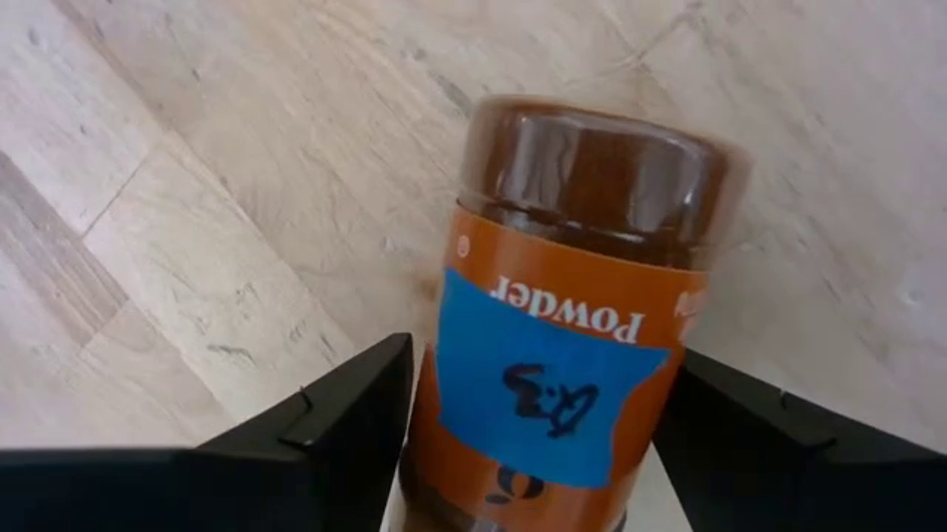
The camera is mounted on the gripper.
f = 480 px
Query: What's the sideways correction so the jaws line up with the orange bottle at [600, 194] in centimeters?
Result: 0.6 centimeters to the right
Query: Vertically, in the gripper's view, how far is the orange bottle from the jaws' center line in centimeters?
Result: 4.3 centimeters up
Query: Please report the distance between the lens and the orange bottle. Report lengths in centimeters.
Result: 6.2 centimeters
